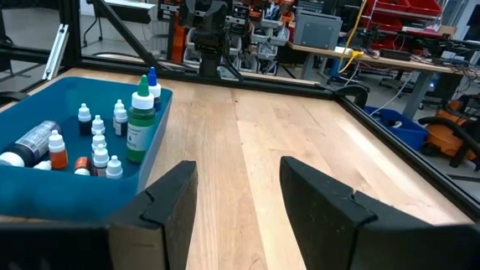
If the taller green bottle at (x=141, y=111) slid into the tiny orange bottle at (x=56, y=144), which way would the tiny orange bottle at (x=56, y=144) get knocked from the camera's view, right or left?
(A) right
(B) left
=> (B) left
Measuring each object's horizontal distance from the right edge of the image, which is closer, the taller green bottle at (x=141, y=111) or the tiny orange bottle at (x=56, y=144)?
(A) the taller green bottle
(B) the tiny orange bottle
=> (A) the taller green bottle
